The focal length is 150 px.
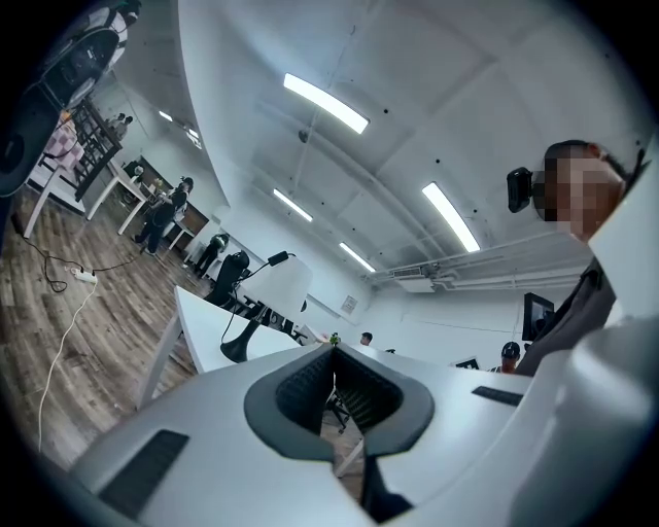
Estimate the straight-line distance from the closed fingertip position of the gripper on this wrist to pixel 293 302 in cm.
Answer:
37.3

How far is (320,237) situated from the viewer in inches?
190.73

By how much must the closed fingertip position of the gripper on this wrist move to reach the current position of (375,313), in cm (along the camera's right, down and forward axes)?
(139.5, 151.7, 466.1)

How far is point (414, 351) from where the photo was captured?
2.968 metres

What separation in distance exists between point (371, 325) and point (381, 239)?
2644 mm

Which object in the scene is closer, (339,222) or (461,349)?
(461,349)

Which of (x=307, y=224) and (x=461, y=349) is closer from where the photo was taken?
(x=461, y=349)

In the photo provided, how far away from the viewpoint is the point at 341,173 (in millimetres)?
2942

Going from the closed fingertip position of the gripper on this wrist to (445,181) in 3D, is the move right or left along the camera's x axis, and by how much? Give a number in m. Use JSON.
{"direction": "right", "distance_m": 1.871}

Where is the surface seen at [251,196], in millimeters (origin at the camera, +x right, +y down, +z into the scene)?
(-2618, -2255, 4553)

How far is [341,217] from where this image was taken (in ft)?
13.488

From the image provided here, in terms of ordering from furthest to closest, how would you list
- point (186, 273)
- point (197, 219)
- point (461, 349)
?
1. point (197, 219)
2. point (186, 273)
3. point (461, 349)

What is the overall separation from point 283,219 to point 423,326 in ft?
16.368

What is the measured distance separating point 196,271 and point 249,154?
3.489 metres

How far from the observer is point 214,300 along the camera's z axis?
134.2 cm

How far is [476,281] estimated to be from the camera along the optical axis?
216.3cm

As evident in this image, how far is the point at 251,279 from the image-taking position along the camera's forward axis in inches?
17.01

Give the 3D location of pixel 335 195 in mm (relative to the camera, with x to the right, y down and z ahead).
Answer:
(88, -1680, 3568)

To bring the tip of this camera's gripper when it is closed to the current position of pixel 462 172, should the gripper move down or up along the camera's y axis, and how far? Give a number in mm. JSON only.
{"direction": "up", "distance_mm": 1477}

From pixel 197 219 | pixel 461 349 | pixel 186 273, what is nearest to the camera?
pixel 461 349

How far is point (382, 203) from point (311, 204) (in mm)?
1956

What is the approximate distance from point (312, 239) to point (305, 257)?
67.4 cm

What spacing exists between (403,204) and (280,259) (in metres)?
3.075

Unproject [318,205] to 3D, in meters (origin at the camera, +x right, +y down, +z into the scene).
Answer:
(-0.347, -1.609, 4.056)

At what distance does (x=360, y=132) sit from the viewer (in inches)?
58.06

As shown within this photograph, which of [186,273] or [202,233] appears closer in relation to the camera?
[186,273]

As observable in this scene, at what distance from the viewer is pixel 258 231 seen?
4516 millimetres
